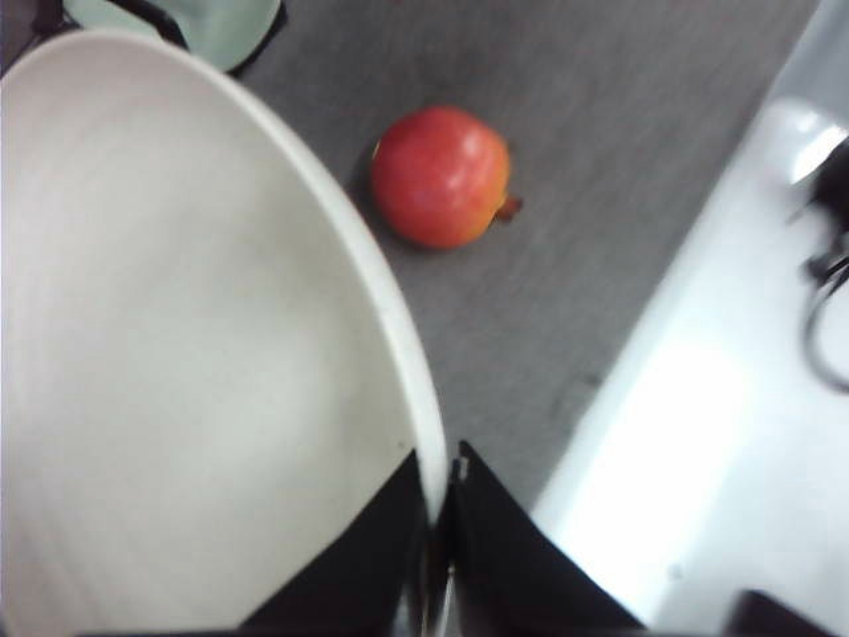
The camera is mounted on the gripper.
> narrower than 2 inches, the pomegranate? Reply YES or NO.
NO
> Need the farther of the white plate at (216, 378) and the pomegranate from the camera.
pomegranate
